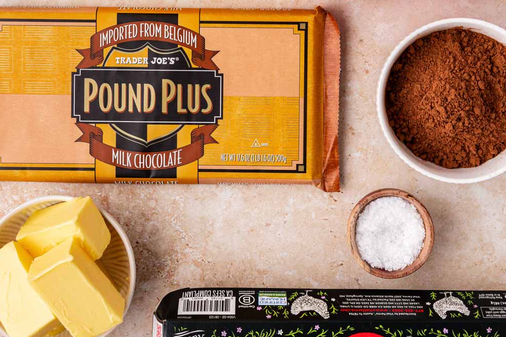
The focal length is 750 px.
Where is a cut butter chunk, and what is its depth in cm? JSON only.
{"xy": [77, 290], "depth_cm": 43.9}
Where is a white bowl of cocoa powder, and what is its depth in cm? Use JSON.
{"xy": [460, 99], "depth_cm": 46.6}
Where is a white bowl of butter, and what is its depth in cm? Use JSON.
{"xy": [108, 263], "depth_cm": 49.7}
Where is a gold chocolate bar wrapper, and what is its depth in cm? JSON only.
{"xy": [153, 96], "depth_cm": 49.8}
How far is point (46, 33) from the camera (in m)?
0.50
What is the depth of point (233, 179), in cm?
50.0
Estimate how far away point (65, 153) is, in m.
0.50
